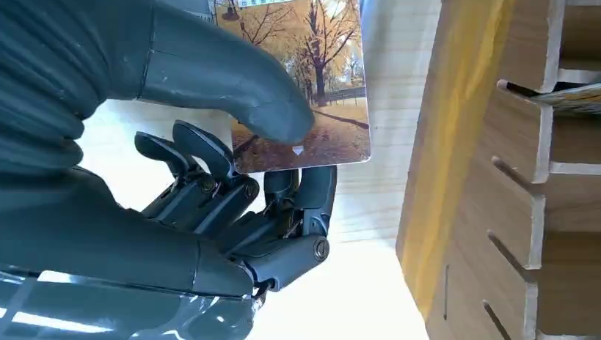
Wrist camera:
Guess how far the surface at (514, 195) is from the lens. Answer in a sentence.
From the viewpoint of this photo, the surface at (514, 195) is 10.0 centimeters away.
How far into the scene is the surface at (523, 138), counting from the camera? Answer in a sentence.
The distance from the camera to the surface at (523, 138) comes out to 9.6 centimeters.
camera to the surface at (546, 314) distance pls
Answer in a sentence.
The distance between the lens and the surface at (546, 314) is 10.5 centimeters.
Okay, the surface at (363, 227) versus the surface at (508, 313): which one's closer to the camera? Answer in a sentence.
When the surface at (363, 227) and the surface at (508, 313) are compared by distance to the camera, the closer is the surface at (508, 313).
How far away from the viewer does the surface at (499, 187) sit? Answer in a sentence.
The z-distance from the camera to the surface at (499, 187) is 10.8 centimeters.
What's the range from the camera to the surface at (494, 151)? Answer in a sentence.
Along the camera's viewing axis, the surface at (494, 151) is 11.1 centimeters out.
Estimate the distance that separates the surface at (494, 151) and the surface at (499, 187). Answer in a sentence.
The 3D distance between the surface at (494, 151) and the surface at (499, 187) comes to 1.3 centimeters.
